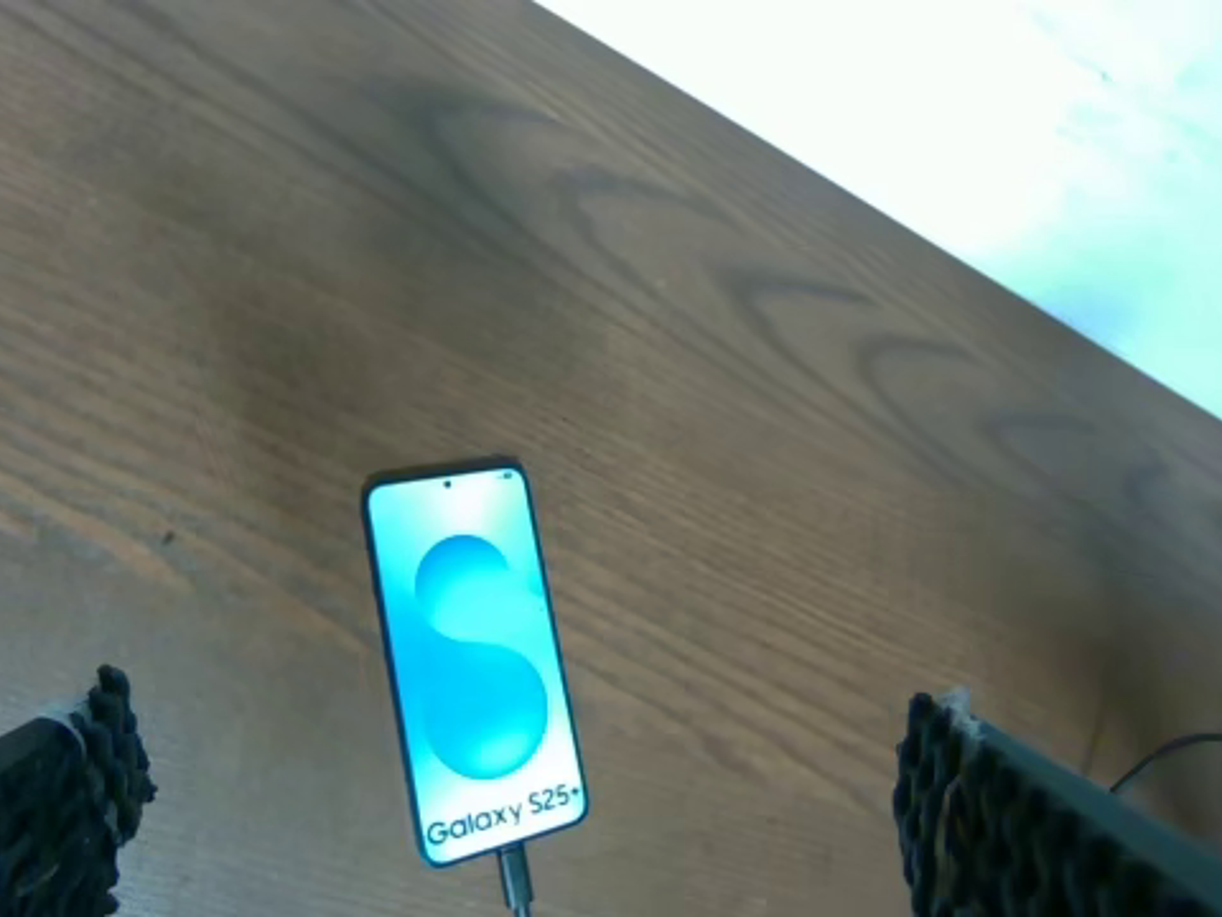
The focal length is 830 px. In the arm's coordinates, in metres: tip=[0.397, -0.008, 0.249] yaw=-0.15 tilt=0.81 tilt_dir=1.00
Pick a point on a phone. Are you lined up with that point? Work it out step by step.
Phone: pixel (456, 559)
Spot straight below the gripper: (264, 704)
Gap right in the picture ≈ 0.073 m
Gap up in the picture ≈ 0.061 m
Picture right, in the arm's axes = (cos(yaw), sin(yaw)) = (cos(-0.15), sin(-0.15)) = (0.989, -0.149)
Picture up, in the arm's axes = (-sin(yaw), cos(yaw)) = (0.149, 0.989)
Move = gap right × picture right + gap up × picture up = 0.073 × (0.989, -0.149) + 0.061 × (0.149, 0.989) = (0.081, 0.049) m
Target = tip + move = (0.397, -0.008) + (0.081, 0.049) = (0.478, 0.041) m
Distance to move = √(0.081² + 0.049²) = 0.095 m
Lined up (within 0.02 m)? 0.095 ≥ 0.02, so no
